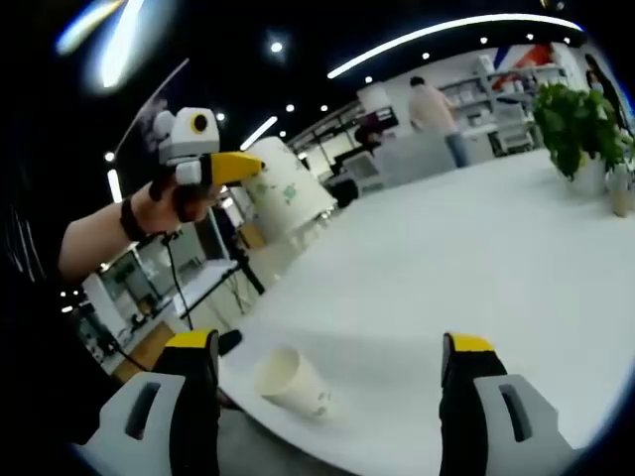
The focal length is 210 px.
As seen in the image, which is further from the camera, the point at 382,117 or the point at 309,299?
the point at 382,117

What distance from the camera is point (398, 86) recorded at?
3.749m

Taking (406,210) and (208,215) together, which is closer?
(208,215)

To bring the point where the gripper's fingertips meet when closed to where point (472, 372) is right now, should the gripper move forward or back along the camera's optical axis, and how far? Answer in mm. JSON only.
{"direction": "back", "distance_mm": 68}

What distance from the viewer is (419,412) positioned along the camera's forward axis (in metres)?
0.168

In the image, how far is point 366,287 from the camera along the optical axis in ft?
1.517

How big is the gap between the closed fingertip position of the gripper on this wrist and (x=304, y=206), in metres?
0.093

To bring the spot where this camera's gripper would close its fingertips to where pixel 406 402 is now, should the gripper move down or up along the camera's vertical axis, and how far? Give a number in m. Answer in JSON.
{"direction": "down", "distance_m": 0.142}

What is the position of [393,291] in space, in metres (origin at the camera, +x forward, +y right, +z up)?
(0.403, 0.131, -0.100)

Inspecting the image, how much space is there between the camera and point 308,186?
0.540 feet

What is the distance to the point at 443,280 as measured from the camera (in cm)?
35.3

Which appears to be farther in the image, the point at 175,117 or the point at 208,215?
the point at 208,215

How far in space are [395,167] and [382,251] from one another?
0.766 meters

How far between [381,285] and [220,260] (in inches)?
20.91

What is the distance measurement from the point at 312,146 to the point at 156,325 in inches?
215.91

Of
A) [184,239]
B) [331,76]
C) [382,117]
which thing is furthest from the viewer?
[184,239]

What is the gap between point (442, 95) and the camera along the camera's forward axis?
175.4 centimetres

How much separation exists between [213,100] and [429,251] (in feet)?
12.361

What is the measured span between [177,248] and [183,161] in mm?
5932

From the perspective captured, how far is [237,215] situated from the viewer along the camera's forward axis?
5429 mm

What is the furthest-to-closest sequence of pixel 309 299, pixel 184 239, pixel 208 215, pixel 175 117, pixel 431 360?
pixel 184 239 → pixel 208 215 → pixel 309 299 → pixel 431 360 → pixel 175 117

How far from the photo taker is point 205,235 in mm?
692

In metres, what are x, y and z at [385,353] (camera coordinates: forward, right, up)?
(0.279, 0.086, -0.170)

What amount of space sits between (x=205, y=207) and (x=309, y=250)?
66.1 cm

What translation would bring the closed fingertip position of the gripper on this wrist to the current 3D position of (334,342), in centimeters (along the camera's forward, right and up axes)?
(22.5, 0.0, -12.9)

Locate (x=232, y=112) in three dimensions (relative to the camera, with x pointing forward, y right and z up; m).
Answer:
(3.156, -1.824, 2.460)

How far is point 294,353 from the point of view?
21.9 cm
